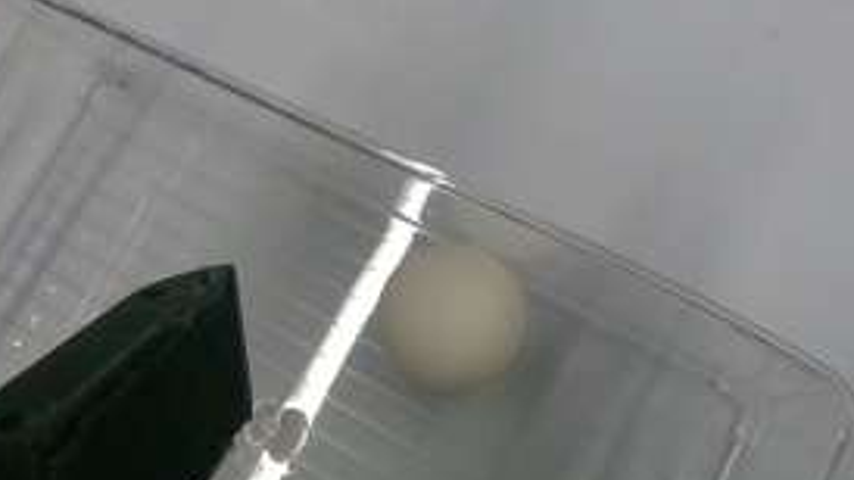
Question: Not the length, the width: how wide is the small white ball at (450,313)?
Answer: 0.04m

